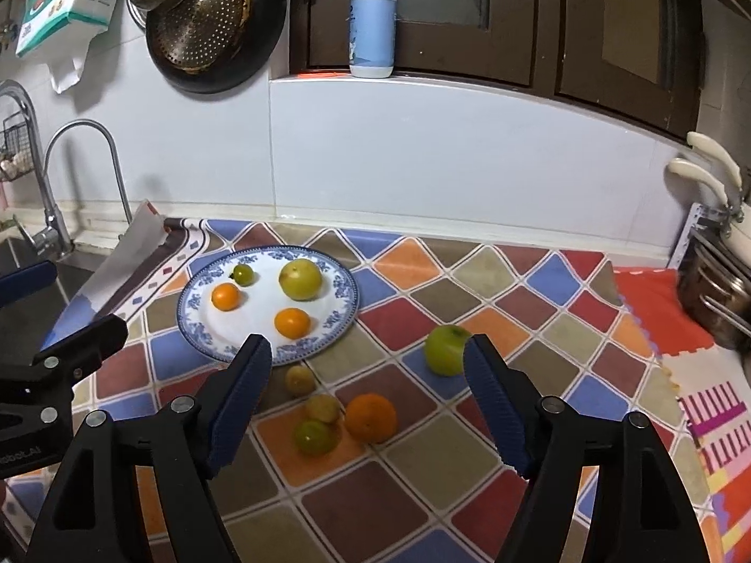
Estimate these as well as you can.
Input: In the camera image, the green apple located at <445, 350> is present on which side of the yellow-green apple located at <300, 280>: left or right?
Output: Right
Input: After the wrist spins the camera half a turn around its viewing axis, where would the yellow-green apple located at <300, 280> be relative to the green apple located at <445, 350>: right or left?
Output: Right
